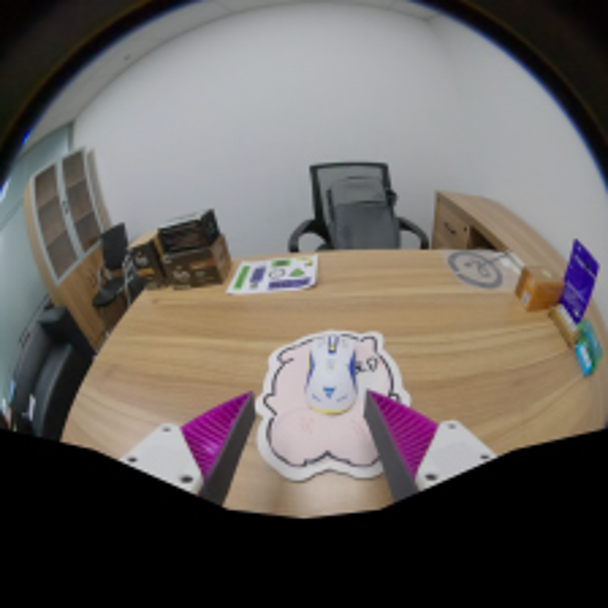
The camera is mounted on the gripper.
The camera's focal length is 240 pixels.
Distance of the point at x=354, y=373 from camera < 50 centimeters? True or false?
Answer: True
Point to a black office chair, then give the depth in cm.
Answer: x=359, y=204, 102.3 centimeters
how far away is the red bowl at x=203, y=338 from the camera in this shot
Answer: Not in view
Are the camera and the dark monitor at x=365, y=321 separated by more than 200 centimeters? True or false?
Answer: Not in view
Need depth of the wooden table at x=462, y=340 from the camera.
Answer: 32.4 centimeters
